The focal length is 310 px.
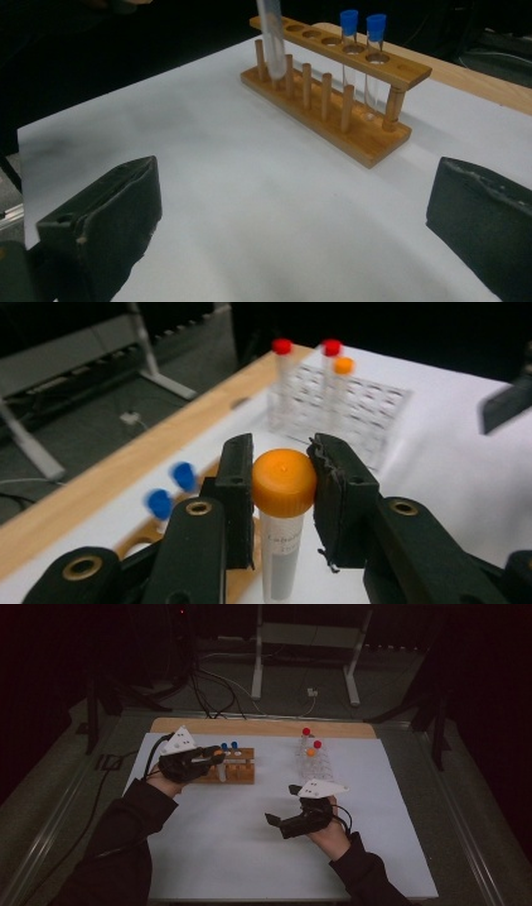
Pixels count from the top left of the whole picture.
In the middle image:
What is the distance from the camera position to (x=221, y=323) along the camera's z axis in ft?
8.022

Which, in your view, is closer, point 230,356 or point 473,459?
point 473,459

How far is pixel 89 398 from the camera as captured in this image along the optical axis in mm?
1705

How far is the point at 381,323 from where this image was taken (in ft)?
3.571

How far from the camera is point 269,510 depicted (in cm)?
9.0

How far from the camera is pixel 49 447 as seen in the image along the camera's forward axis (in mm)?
1401

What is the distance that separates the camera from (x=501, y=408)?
0.696 feet

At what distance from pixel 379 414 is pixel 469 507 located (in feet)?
0.436

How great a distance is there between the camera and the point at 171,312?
87.60 inches

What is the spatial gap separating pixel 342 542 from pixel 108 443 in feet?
5.006

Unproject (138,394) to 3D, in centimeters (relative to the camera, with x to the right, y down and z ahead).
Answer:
(-72.1, -33.3, 170.8)

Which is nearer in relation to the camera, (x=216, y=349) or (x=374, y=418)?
(x=374, y=418)

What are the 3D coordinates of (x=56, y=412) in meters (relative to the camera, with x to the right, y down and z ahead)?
(-1.141, -0.220, 1.619)

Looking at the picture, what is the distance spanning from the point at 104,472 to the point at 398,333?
1.025 meters

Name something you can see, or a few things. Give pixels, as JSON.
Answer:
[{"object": "clear labelled tube", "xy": [280, 562]}]

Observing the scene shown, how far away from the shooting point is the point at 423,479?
14.11 inches

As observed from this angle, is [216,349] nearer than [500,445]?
No

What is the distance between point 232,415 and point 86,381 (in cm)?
177.8
